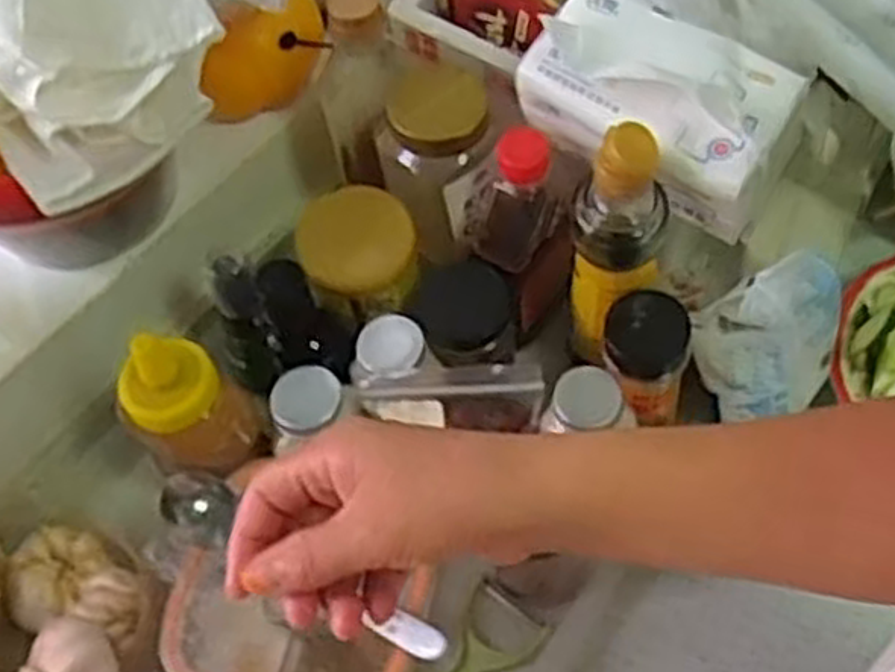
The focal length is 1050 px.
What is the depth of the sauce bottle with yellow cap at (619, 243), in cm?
66.4
